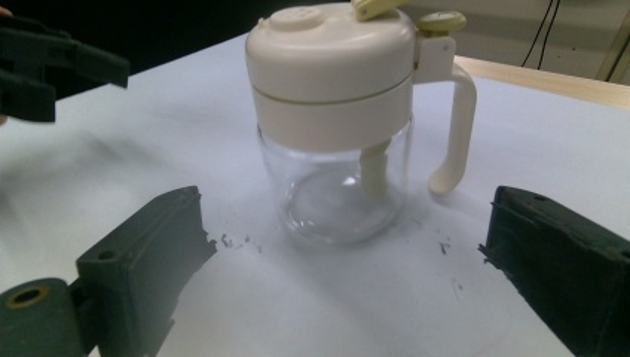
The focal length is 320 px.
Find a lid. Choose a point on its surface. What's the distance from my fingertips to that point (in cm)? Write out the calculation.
Where the fingertips would meet: at (340, 197), depth: about 11.2 cm
Lid: at (324, 58), depth: about 12.3 cm
Ahead = object depth - fingertip depth = 12.3 - 11.2 = 1.1 cm
Right of the fingertips: about -0.5 cm
Down from the fingertips: about -5.2 cm
Total distance = sqrt(ahead^2 + right^2 + down^2) = sqrt(1.1^2 + (-0.5)^2 + (-5.2)^2) = 5.3 cm
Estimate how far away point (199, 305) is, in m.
0.171
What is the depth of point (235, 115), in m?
0.331
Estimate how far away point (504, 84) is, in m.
0.319
